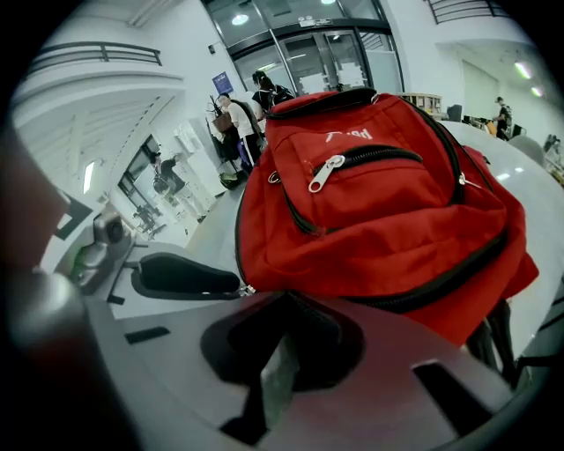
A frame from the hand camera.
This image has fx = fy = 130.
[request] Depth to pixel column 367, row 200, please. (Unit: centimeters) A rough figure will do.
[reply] 10
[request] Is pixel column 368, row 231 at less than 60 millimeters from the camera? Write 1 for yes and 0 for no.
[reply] 0
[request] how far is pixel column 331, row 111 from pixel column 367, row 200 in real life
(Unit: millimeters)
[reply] 180
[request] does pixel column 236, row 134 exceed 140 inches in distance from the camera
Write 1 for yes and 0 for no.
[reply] 0
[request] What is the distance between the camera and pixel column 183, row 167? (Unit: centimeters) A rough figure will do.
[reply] 204
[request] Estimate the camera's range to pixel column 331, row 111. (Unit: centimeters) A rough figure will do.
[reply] 17
